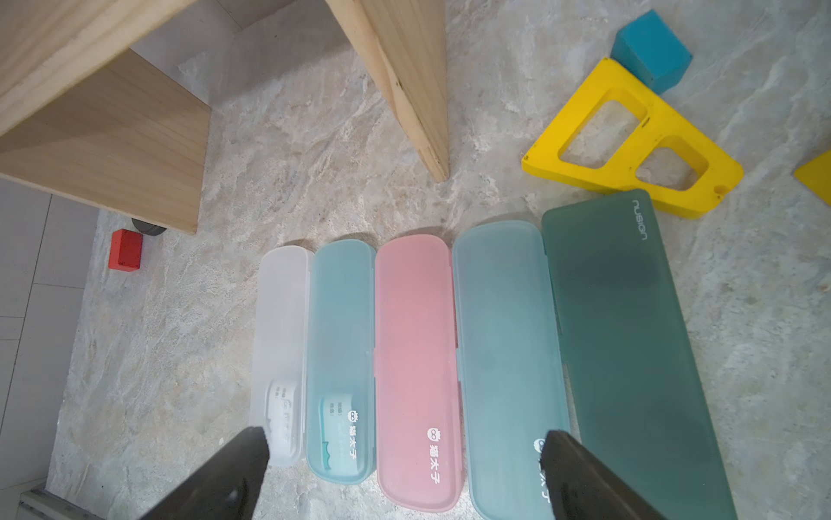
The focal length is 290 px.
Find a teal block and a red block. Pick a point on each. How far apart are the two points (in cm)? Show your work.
Teal block: pixel (652, 49), depth ~ 21.4 cm
Red block: pixel (126, 250), depth ~ 47.5 cm
Gap in the image plane ~ 64.4 cm
Depth gap = 47.5 - 21.4 = 26.1 cm
Distance = sqrt(gap in the image plane**2 + depth gap**2) = sqrt(64.4**2 + 26.1**2) = 69.5 cm
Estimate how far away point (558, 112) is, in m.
0.26
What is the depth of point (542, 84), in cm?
26.6
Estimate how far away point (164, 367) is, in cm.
42.3
